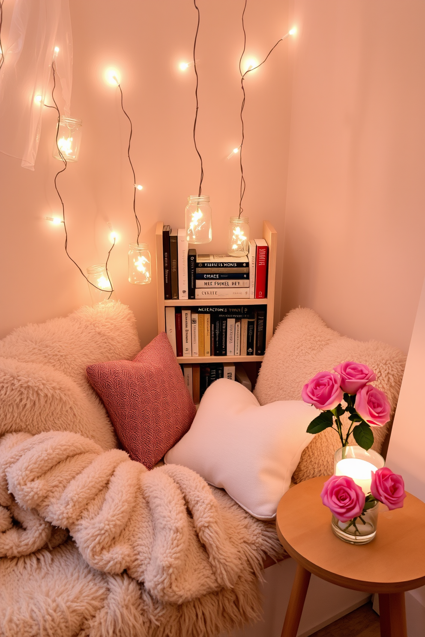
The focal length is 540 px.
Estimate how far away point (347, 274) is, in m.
1.54
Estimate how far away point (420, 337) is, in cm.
118.0
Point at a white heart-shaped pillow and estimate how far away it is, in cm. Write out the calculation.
Pixel: (246, 445)
Opposite edges: (192, 423), (295, 466)
Size in pixels = sqrt((295 - 192)**2 + (466 - 423)**2) = 112 px
Physical size ~ 27.0 cm
Distance = focal length * physical size / size in pixels = 540 * 27.0 / 112 = 130.2 cm
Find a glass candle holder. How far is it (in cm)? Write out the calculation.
Pixel: (198, 220)
Opposite edges: (197, 195), (199, 242)
Size in pixels = sqrt((199 - 197)**2 + (242 - 195)**2) = 47 px
Physical size ~ 13.5 cm
Distance = focal length * physical size / size in pixels = 540 * 13.5 / 47 = 155.1 cm
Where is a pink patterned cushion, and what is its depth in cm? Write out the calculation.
Pixel: (145, 400)
Opposite edges: (136, 356), (159, 459)
Size in pixels = sqrt((159 - 136)**2 + (459 - 356)**2) = 106 px
Physical size ~ 28.3 cm
Distance = focal length * physical size / size in pixels = 540 * 28.3 / 106 = 144.2 cm
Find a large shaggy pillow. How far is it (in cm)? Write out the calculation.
Pixel: (313, 357)
Opposite edges: (300, 308), (333, 472)
Size in pixels = sqrt((333 - 300)**2 + (472 - 308)**2) = 167 px
Physical size ~ 46.4 cm
Distance = focal length * physical size / size in pixels = 540 * 46.4 / 167 = 150.0 cm
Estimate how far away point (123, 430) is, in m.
1.42
